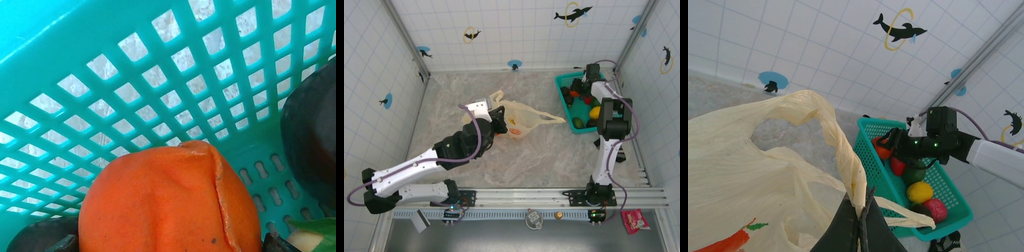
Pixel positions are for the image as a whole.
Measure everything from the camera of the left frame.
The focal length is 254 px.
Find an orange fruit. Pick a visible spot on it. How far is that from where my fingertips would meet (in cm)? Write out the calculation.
Where the fingertips would meet: at (171, 247), depth ≈ 9.5 cm
Orange fruit: at (170, 232), depth ≈ 8.0 cm
Ahead = object depth - fingertip depth = 8.0 - 9.5 = -1.5 cm
Right of the fingertips ≈ -0.1 cm
Down from the fingertips ≈ -1.0 cm
Straight-line distance = √(ahead² + right² + down²) = √((-1.5)² + (-0.1)² + (-1.0)²) = 1.8 cm
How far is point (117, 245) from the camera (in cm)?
8.1
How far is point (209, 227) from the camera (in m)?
0.08
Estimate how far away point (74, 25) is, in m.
0.07
